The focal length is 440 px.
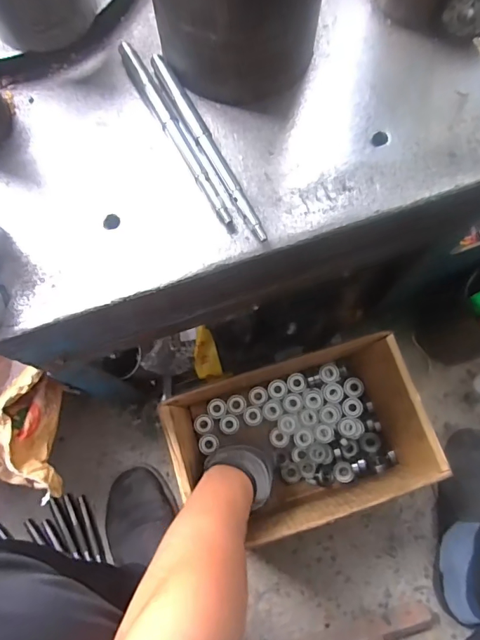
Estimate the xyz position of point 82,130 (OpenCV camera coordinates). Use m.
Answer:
(-0.130, -0.156, 0.362)

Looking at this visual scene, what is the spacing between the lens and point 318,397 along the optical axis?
27.04 inches

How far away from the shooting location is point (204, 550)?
33.5 cm

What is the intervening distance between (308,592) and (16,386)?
50.9 cm

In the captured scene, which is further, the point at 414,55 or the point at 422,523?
the point at 422,523

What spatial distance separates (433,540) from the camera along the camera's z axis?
67.6cm

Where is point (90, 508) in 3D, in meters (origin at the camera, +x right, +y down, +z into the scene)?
(-0.231, 0.292, 0.679)

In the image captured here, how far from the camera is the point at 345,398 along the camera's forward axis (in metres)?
0.689

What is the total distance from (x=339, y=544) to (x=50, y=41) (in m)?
0.725

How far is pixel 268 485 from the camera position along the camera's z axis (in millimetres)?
562

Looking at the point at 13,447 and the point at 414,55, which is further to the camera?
the point at 13,447

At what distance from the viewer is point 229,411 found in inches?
27.46

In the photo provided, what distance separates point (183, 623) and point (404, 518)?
524 millimetres

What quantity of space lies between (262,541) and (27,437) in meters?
0.294

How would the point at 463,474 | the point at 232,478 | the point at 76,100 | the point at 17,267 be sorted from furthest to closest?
1. the point at 463,474
2. the point at 232,478
3. the point at 76,100
4. the point at 17,267

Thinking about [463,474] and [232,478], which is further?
[463,474]

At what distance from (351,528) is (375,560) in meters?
0.056

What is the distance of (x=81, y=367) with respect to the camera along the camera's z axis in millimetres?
430

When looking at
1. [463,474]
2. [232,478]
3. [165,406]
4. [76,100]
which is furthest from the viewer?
[463,474]

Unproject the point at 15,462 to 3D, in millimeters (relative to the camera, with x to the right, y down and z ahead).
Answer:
(-250, 158, 486)

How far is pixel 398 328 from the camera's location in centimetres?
75.9

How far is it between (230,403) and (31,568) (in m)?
0.415

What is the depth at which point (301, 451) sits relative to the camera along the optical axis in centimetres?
68.4
